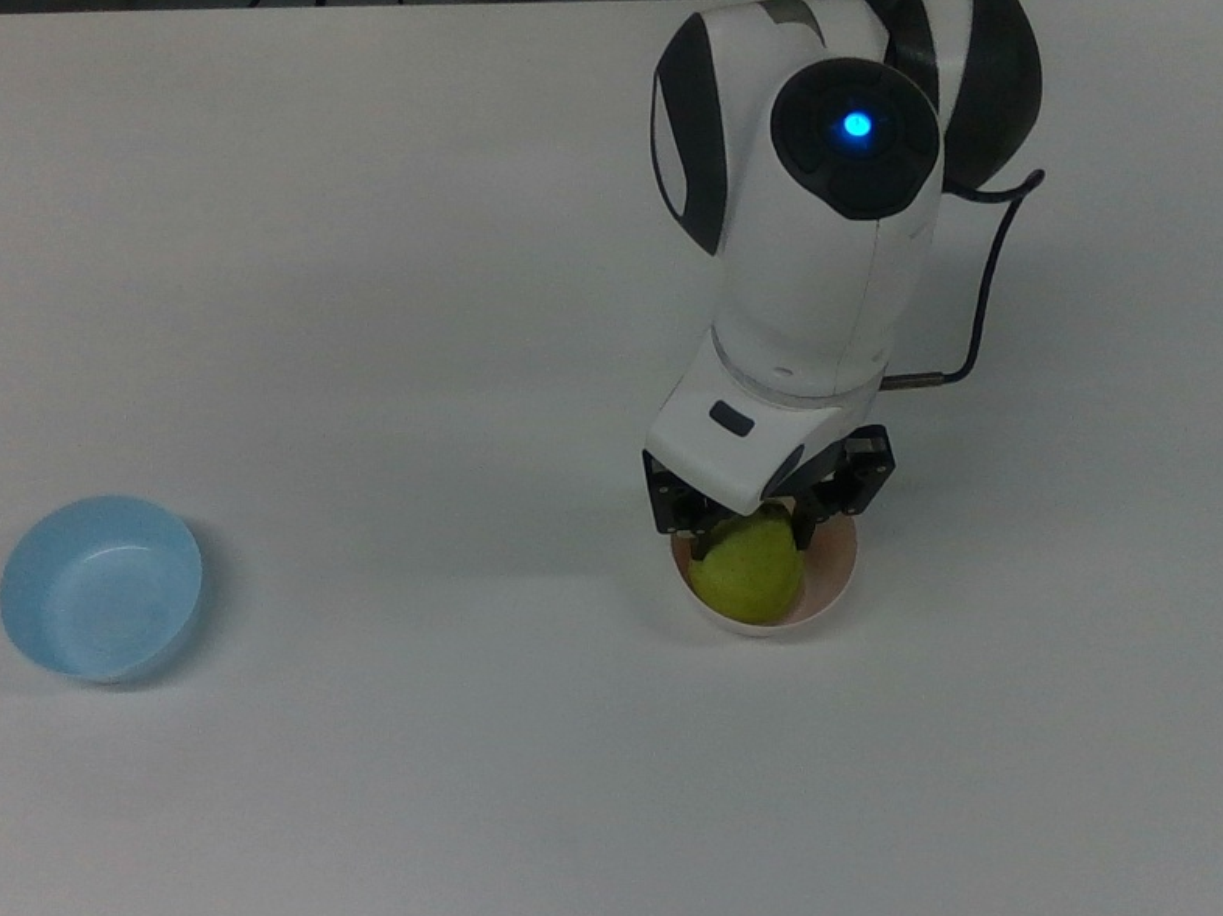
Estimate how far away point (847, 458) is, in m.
0.774
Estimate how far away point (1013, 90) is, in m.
0.624
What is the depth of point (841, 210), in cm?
54.1
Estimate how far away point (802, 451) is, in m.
0.657
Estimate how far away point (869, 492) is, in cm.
79.8
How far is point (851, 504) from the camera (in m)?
0.808
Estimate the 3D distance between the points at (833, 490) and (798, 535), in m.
0.045
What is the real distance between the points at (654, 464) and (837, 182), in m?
0.257
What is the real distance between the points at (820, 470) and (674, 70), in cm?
21.7
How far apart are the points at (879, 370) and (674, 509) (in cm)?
17.6
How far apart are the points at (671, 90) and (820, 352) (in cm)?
13.5
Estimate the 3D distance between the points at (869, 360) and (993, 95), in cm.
13.0
